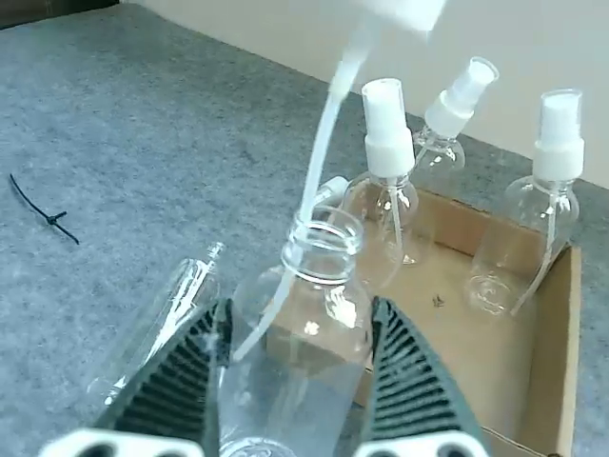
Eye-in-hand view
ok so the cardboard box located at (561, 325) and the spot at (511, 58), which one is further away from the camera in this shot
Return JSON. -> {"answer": "spot at (511, 58)"}
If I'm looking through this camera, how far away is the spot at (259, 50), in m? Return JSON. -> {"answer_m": 0.565}
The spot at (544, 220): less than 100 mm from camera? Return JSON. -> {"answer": false}
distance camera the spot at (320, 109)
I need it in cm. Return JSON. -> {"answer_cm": 47.4}
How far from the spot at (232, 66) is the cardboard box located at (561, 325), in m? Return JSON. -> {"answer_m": 0.456}
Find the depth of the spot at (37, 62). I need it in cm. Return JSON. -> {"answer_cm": 49.1}
